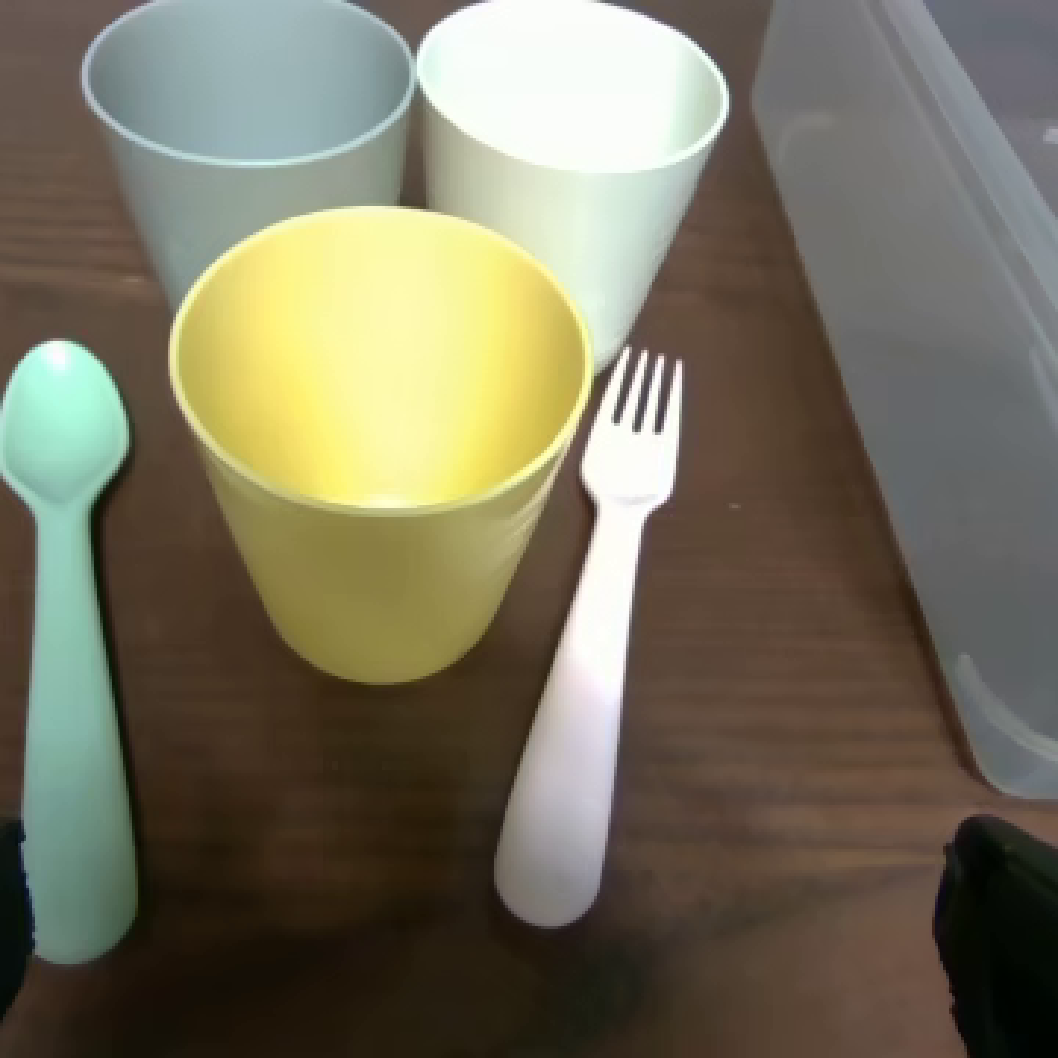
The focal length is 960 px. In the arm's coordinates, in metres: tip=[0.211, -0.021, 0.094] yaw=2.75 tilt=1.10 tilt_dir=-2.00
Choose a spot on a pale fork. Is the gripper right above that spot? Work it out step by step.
Pale fork: at (553, 841)
Spot straight below the gripper: (417, 1044)
Gap right in the image ≈ 0.027 m
Gap up in the image ≈ 0.038 m
Image right, in the arm's axes = (cos(yaw), sin(yaw)) = (cos(2.75), sin(2.75)) = (-0.924, 0.382)
Image up, in the arm's axes = (-sin(yaw), cos(yaw)) = (-0.382, -0.924)
Move = gap right * image right + gap up * image up = 0.027 * (-0.924, 0.382) + 0.038 * (-0.382, -0.924) = (-0.039, -0.025) m
Goal = tip + move = (0.211, -0.021) + (-0.039, -0.025) = (0.172, -0.046) m
Distance to move = sqrt((-0.039)^2 + (-0.025)^2) = 0.046 m
Lined up (within 0.02 m)? 0.046 >= 0.02, so no
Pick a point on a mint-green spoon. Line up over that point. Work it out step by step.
Mint-green spoon: at (63, 436)
Spot straight below the gripper: (417, 1044)
Gap right in the image ≈ -0.097 m
Gap up in the image ≈ 0.135 m
Image right, in the arm's axes = (cos(yaw), sin(yaw)) = (cos(2.75), sin(2.75)) = (-0.924, 0.382)
Image up, in the arm's axes = (-sin(yaw), cos(yaw)) = (-0.382, -0.924)
Move = gap right * image right + gap up * image up = -0.097 * (-0.924, 0.382) + 0.135 * (-0.382, -0.924) = (0.038, -0.162) m
Goal = tip + move = (0.211, -0.021) + (0.038, -0.162) = (0.249, -0.183) m
Distance to move = sqrt(0.038^2 + (-0.162)^2) = 0.166 m
Already lined up (within 0.02 m)? 0.166 >= 0.02, so no
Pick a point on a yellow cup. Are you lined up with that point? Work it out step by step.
Yellow cup: at (383, 362)
Spot straight below the gripper: (417, 1044)
Gap right in the image ≈ -0.015 m
Gap up in the image ≈ 0.127 m
Image right, in the arm's axes = (cos(yaw), sin(yaw)) = (cos(2.75), sin(2.75)) = (-0.924, 0.382)
Image up, in the arm's axes = (-sin(yaw), cos(yaw)) = (-0.382, -0.924)
Move = gap right * image right + gap up * image up = -0.015 * (-0.924, 0.382) + 0.127 * (-0.382, -0.924) = (-0.035, -0.123) m
Goal = tip + move = (0.211, -0.021) + (-0.035, -0.123) = (0.176, -0.144) m
Distance to move = sqrt((-0.035)^2 + (-0.123)^2) = 0.128 m
Lined up (within 0.02 m)? 0.128 >= 0.02, so no
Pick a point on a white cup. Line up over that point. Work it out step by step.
White cup: at (577, 101)
Spot straight below the gripper: (417, 1044)
Gap right in the image ≈ 0.032 m
Gap up in the image ≈ 0.220 m
Image right, in the arm's axes = (cos(yaw), sin(yaw)) = (cos(2.75), sin(2.75)) = (-0.924, 0.382)
Image up, in the arm's axes = (-sin(yaw), cos(yaw)) = (-0.382, -0.924)
Move = gap right * image right + gap up * image up = 0.032 * (-0.924, 0.382) + 0.220 * (-0.382, -0.924) = (-0.114, -0.191) m
Goal = tip + move = (0.211, -0.021) + (-0.114, -0.191) = (0.097, -0.212) m
Distance to move = sqrt((-0.114)^2 + (-0.191)^2) = 0.222 m
Already lined up (within 0.02 m)? 0.222 >= 0.02, so no
